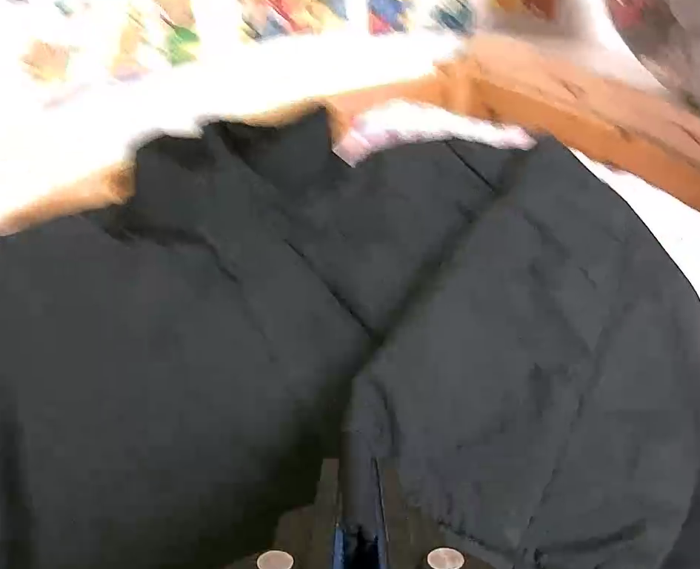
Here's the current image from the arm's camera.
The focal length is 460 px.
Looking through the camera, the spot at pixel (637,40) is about 0.501 meters away.
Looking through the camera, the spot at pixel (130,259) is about 0.344 meters away.
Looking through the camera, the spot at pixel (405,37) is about 0.769 meters away.
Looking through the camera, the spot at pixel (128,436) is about 0.238 meters away.
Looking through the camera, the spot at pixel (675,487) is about 0.149 meters away.
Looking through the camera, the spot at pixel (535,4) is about 0.855 meters away.
